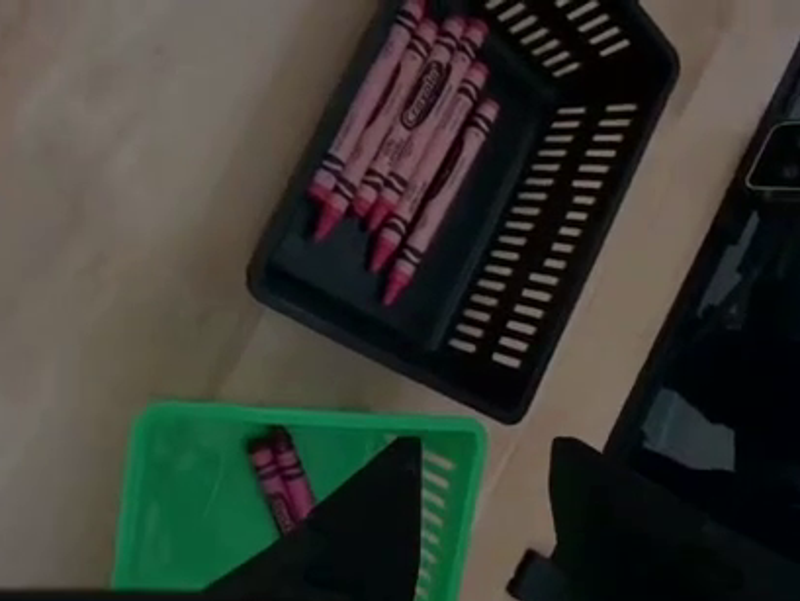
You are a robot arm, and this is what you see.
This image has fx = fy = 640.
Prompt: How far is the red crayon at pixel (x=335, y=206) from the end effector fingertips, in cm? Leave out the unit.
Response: 14.3

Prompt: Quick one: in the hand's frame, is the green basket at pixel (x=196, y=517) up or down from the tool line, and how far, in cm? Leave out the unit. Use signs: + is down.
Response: 7.6

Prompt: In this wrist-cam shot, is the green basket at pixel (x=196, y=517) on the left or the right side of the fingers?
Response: left

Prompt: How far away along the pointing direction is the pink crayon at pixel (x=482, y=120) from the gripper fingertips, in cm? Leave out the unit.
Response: 17.1

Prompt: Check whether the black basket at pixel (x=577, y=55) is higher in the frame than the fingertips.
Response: yes

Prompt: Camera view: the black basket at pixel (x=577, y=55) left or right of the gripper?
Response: right

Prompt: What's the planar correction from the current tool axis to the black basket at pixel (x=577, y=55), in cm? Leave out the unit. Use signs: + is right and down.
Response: 4.7, -8.3

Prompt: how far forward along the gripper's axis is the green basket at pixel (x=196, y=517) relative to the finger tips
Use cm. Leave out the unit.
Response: 9.7

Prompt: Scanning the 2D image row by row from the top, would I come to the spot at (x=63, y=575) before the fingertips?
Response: no

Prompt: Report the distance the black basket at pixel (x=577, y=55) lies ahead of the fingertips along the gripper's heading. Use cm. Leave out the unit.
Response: 18.0

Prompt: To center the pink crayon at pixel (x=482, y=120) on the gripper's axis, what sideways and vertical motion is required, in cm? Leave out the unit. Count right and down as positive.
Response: 0.9, -5.8

